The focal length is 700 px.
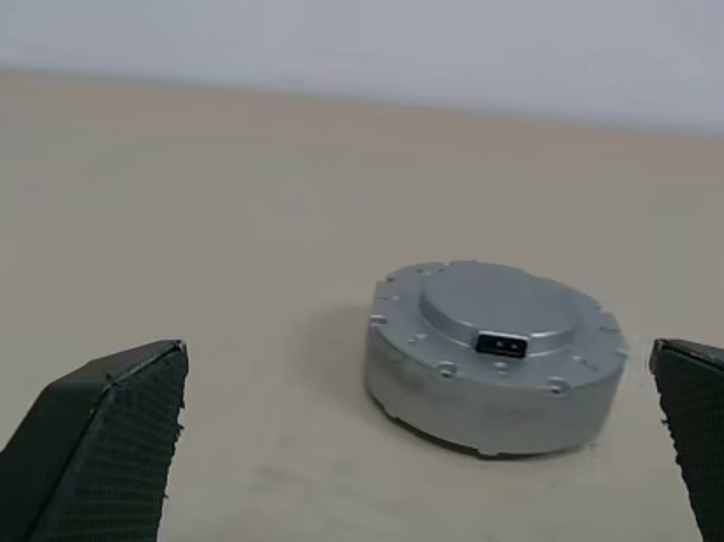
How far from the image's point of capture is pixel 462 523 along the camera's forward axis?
0.631 ft

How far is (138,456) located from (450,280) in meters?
0.167

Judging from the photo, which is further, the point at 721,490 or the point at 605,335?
the point at 605,335

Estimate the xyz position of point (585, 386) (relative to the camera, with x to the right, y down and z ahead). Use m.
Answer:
(0.066, 0.034, 0.203)

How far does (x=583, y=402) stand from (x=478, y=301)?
0.148ft

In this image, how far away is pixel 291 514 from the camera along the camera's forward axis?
189 millimetres

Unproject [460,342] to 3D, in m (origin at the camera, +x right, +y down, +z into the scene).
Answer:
(0.030, 0.022, 0.214)

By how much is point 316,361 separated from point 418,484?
0.067m

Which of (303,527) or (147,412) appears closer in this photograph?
(147,412)

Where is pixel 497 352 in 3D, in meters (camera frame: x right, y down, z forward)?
(0.041, 0.025, 0.210)

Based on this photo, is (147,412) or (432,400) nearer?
(147,412)

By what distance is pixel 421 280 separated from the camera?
0.802ft

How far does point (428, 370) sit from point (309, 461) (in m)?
0.046

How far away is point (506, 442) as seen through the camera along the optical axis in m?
0.209

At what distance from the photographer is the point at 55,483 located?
0.203 ft

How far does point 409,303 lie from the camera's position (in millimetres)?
232

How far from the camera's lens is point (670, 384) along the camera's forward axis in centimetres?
9.8

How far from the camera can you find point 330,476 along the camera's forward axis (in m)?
0.205

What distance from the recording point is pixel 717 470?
8.4 centimetres

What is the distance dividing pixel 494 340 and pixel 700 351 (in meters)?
0.116
